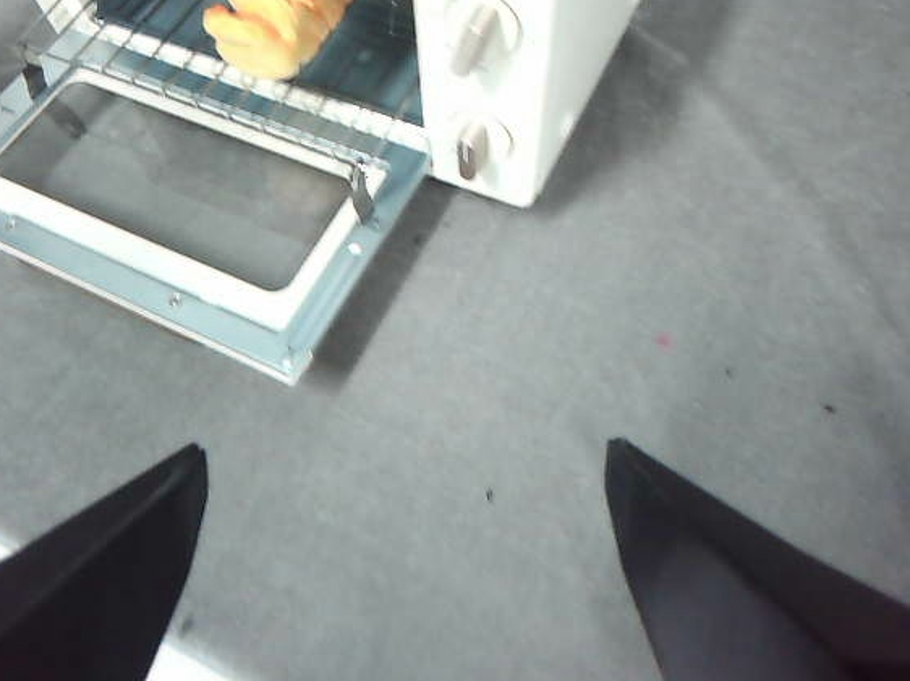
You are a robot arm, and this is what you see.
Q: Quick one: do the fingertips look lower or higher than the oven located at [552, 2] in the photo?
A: lower
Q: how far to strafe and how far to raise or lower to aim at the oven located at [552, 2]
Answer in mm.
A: right: 61 and up: 74
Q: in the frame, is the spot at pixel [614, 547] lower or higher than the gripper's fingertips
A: lower
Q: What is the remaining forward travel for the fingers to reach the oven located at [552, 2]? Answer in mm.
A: 224
